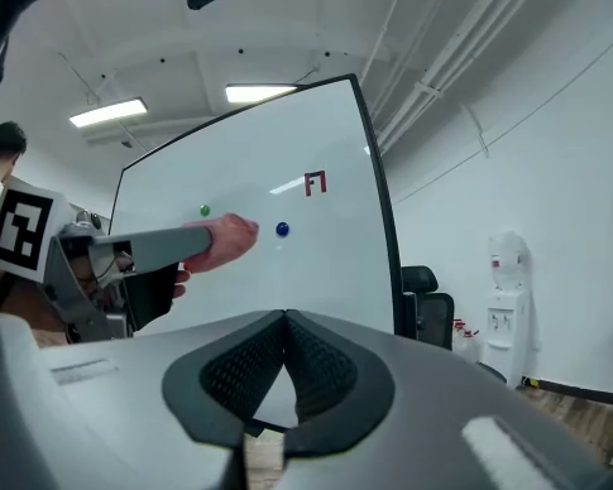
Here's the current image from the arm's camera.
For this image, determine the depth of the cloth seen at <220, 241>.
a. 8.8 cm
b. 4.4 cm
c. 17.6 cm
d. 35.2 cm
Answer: c
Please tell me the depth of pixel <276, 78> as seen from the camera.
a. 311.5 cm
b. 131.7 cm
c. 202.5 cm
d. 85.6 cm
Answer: c
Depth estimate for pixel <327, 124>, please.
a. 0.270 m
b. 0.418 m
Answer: b
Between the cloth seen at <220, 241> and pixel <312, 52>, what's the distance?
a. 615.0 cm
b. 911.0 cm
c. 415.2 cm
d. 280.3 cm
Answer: d
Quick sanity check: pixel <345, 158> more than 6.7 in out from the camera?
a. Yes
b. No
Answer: a
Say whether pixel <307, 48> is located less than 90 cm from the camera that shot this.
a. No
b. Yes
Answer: a
